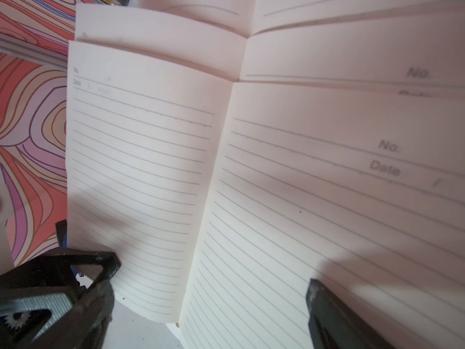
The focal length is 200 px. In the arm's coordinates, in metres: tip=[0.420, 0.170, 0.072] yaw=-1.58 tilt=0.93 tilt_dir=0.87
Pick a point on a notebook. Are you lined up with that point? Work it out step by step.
Notebook: at (269, 219)
Spot straight below the gripper: (266, 267)
Error right in the image ≈ 0.004 m
Error up in the image ≈ 0.029 m
Image right, in the arm's axes = (cos(yaw), sin(yaw)) = (cos(-1.58), sin(-1.58)) = (-0.009, -1.000)
Image up, in the arm's axes = (-sin(yaw), cos(yaw)) = (1.000, -0.009)
Move = error right · image right + error up · image up = 0.004 · (-0.009, -1.000) + 0.029 · (1.000, -0.009) = (0.029, -0.004) m
New position = tip + move = (0.420, 0.170) + (0.029, -0.004) = (0.449, 0.166) m
Length of the move = √(0.029² + (-0.004)²) = 0.029 m
Lined up (within 0.02 m)? 0.029 ≥ 0.02, so no
